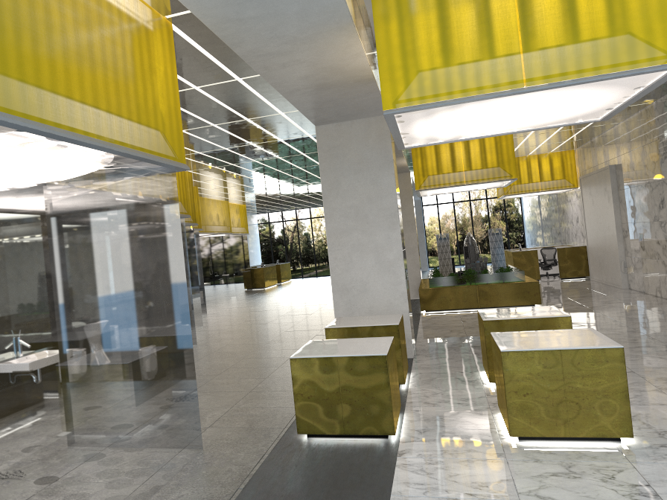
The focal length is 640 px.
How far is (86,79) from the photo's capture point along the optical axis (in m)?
6.04

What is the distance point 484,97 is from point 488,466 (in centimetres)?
415

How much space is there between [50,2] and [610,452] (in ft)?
25.2

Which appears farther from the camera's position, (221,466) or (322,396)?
(322,396)

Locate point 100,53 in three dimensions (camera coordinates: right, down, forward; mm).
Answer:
(-2433, -2089, 6380)

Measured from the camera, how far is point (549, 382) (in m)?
8.33

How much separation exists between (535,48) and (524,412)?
13.9 ft

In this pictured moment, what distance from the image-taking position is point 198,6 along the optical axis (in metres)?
6.77

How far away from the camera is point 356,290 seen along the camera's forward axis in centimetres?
1474

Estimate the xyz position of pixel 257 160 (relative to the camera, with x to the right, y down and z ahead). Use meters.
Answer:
(-2.69, -3.22, 22.79)

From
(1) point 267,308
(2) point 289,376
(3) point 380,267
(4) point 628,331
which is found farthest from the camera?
(1) point 267,308

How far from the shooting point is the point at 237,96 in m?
13.1

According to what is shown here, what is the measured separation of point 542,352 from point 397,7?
4.46 metres

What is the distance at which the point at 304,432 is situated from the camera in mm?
8771

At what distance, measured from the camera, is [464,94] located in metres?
7.80

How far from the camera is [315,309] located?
26.8 metres

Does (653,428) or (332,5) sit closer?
(332,5)

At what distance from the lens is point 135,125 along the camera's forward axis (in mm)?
7103

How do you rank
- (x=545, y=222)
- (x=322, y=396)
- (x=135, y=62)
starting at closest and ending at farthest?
(x=135, y=62)
(x=322, y=396)
(x=545, y=222)

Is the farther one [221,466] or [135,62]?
[221,466]

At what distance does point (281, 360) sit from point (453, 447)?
7.35 metres

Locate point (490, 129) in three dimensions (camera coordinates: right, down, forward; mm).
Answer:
(2318, -1837, 10457)

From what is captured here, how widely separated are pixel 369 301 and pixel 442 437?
6.11 m
